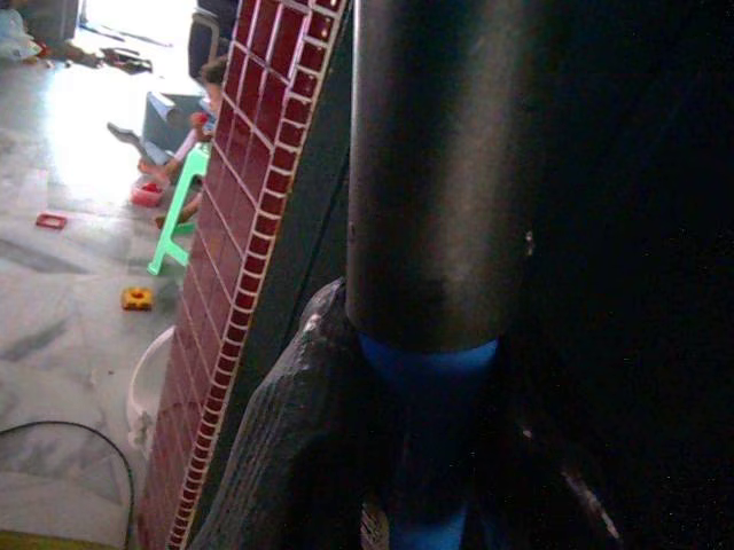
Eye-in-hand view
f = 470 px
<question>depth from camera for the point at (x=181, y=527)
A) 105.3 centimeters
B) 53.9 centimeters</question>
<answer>B) 53.9 centimeters</answer>
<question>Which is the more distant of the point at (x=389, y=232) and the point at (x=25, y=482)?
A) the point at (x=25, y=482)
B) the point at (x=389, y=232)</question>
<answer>A) the point at (x=25, y=482)</answer>
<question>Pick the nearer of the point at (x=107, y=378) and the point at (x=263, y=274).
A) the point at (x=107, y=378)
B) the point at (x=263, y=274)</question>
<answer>B) the point at (x=263, y=274)</answer>
